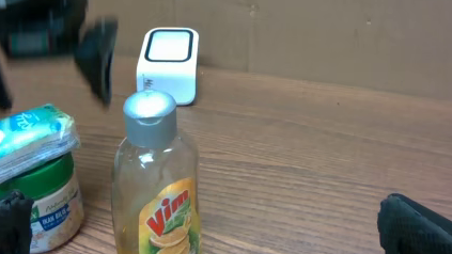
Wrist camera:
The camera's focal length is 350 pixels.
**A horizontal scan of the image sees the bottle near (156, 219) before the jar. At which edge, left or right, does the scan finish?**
Left

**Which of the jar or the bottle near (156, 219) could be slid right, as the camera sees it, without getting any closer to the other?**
The bottle

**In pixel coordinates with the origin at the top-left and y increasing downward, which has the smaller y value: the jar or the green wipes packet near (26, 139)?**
The green wipes packet

